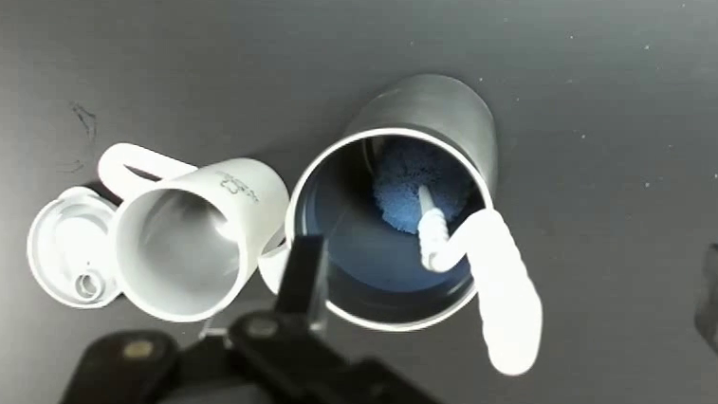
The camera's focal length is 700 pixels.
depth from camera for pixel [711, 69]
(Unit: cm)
Close to 45.6 centimetres.
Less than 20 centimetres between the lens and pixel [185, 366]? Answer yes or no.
Yes.
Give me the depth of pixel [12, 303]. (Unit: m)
Pixel [12, 303] sits about 0.587 metres away.
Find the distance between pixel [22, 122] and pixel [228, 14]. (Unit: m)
approx 0.187 metres
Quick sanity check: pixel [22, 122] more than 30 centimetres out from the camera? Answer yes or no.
Yes.
